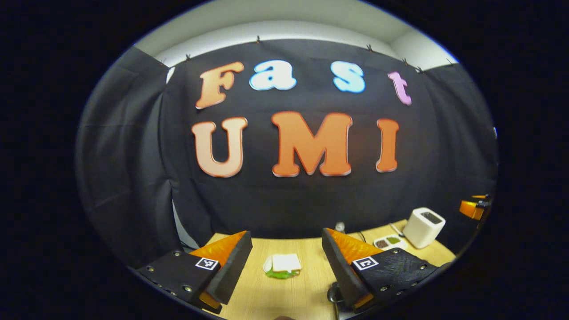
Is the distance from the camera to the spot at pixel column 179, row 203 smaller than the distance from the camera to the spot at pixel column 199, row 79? no
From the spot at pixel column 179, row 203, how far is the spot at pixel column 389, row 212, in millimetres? The straight-line distance between the spot at pixel column 179, row 203 and the spot at pixel column 389, row 212 is 1063 millimetres.
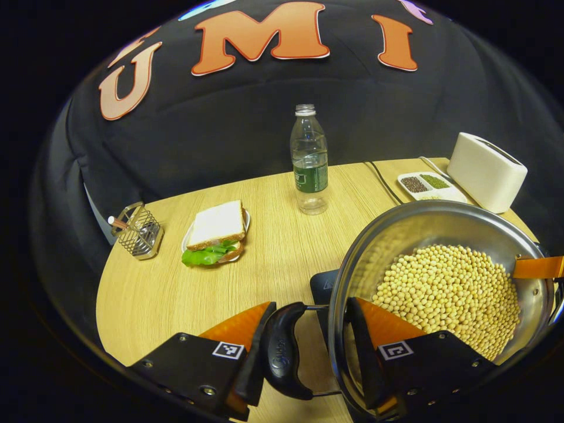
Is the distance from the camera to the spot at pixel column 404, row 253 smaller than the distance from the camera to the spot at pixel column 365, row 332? no
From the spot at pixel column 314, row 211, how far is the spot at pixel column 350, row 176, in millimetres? The straight-line distance between the spot at pixel column 314, row 211 and the spot at pixel column 350, row 176 is 157 millimetres.
